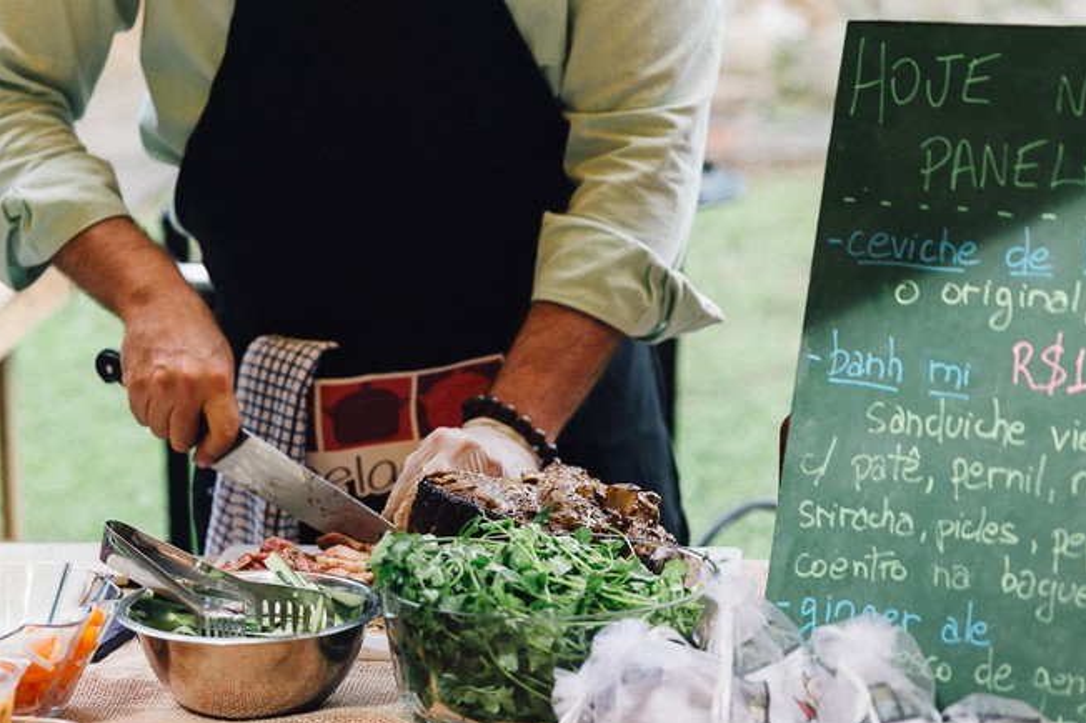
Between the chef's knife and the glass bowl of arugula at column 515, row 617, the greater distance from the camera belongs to the chef's knife.
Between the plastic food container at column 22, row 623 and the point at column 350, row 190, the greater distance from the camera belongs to the point at column 350, row 190.
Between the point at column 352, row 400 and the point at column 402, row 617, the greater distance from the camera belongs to the point at column 352, row 400.
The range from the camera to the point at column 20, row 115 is 2.3 m.
